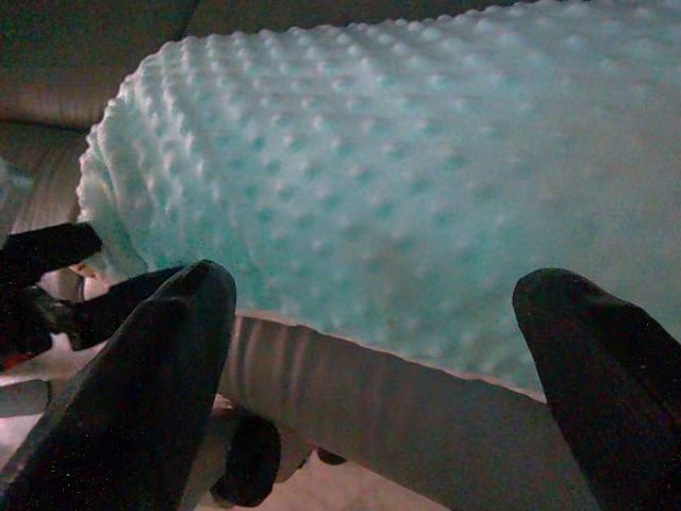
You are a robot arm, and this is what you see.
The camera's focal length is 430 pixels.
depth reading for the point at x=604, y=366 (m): 0.069
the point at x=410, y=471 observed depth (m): 0.324
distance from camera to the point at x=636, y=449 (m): 0.064
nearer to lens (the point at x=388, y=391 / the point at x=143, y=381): point at x=143, y=381
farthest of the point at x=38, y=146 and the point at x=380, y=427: point at x=38, y=146
